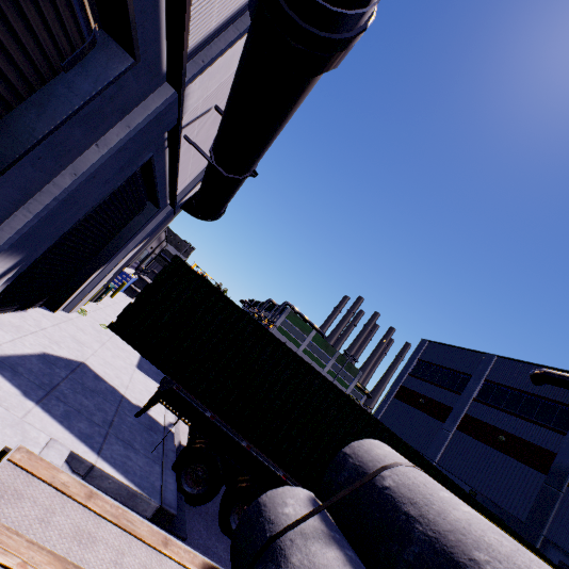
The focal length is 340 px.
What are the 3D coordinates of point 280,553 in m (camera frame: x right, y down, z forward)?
(-0.02, 1.80, 2.36)

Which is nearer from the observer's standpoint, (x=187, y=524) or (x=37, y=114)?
(x=37, y=114)

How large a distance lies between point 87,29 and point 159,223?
934 cm

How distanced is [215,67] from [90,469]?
21.1ft

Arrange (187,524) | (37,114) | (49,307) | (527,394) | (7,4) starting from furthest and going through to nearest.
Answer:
(527,394) → (49,307) → (187,524) → (37,114) → (7,4)

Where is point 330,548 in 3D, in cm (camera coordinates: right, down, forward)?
(32, 177, 235)

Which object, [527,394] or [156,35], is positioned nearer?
[156,35]

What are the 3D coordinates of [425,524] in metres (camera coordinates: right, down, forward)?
(0.90, 1.52, 2.19)

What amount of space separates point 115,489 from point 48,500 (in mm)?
4025

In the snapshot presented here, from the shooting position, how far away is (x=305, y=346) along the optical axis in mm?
77435

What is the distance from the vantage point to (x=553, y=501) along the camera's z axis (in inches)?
747

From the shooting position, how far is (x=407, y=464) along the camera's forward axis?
2.85m

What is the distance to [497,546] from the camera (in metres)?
1.94

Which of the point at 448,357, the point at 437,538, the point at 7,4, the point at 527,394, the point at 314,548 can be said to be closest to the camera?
the point at 437,538

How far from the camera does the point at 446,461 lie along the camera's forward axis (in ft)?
83.7

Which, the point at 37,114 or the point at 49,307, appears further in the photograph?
the point at 49,307

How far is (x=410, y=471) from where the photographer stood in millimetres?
2726

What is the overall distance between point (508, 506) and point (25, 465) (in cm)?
2685

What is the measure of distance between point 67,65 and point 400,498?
4.86 meters

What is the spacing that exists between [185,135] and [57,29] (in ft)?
14.6

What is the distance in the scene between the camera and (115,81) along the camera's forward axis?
145 inches

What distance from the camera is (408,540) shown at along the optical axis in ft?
7.12

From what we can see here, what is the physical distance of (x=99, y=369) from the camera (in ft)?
29.7
